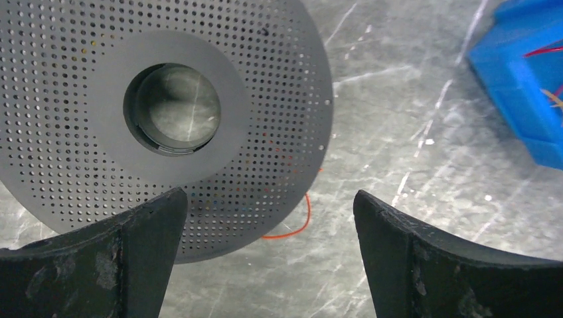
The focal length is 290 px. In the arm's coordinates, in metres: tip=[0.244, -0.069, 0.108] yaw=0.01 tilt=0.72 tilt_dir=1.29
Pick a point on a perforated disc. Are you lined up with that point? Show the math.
Perforated disc: pixel (83, 170)
Spot straight below the gripper: (256, 175)
Offset right in the image ≈ -0.100 m
Offset up in the image ≈ 0.007 m
Image right, in the arm's axes = (cos(yaw), sin(yaw)) = (cos(0.01), sin(0.01)) = (1.000, 0.010)
Image up, in the arm's axes = (-sin(yaw), cos(yaw)) = (-0.010, 1.000)
Move = offset right * image right + offset up * image up = -0.100 * (1.000, 0.010) + 0.007 * (-0.010, 1.000) = (-0.100, 0.006) m
Target = tip + move = (0.244, -0.069) + (-0.100, 0.006) = (0.144, -0.063) m
Length of the move = sqrt((-0.100)^2 + 0.006^2) = 0.100 m
Lined up (within 0.02 m)? 0.100 >= 0.02, so no
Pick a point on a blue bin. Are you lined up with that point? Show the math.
Blue bin: pixel (518, 69)
Spot straight below the gripper: (256, 175)
Offset right in the image ≈ 0.217 m
Offset up in the image ≈ 0.075 m
Image right, in the arm's axes = (cos(yaw), sin(yaw)) = (cos(0.01), sin(0.01)) = (1.000, 0.010)
Image up, in the arm's axes = (-sin(yaw), cos(yaw)) = (-0.010, 1.000)
Move = offset right * image right + offset up * image up = 0.217 * (1.000, 0.010) + 0.075 * (-0.010, 1.000) = (0.216, 0.077) m
Target = tip + move = (0.244, -0.069) + (0.216, 0.077) = (0.460, 0.008) m
Length of the move = sqrt(0.216^2 + 0.077^2) = 0.229 m
Lined up (within 0.02 m)? 0.229 >= 0.02, so no
